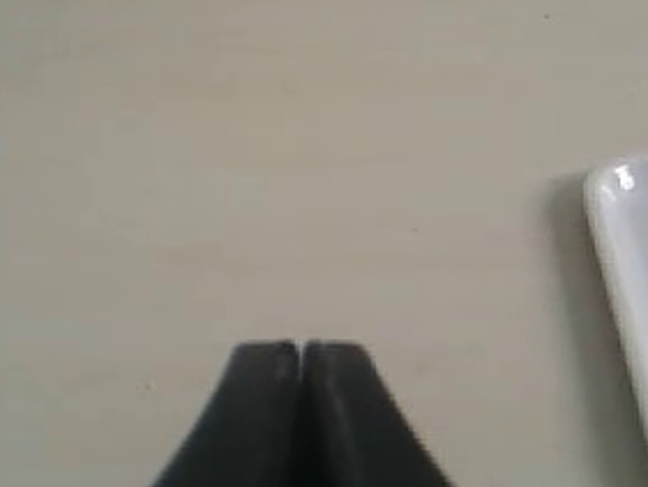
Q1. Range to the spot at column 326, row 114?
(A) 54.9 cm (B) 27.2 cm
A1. (A)

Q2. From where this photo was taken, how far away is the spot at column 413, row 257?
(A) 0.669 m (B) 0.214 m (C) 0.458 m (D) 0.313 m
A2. (C)

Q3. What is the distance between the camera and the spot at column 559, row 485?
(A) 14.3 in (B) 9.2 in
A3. (A)

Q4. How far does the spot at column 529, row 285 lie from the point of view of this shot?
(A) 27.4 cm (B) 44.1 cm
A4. (B)

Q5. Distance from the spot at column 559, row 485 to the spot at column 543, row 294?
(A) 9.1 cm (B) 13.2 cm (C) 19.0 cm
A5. (A)

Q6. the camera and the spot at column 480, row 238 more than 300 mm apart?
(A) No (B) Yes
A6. (B)

